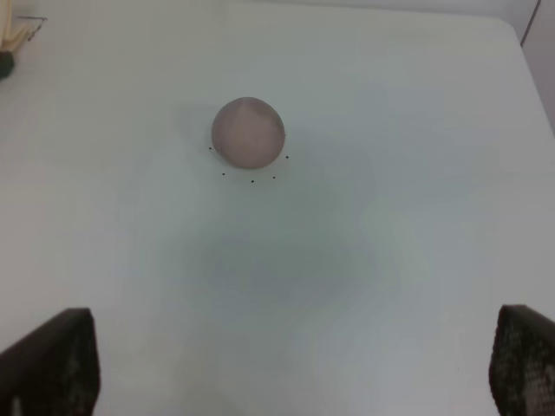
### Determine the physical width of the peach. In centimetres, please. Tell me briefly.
Approximately 6.6 centimetres.

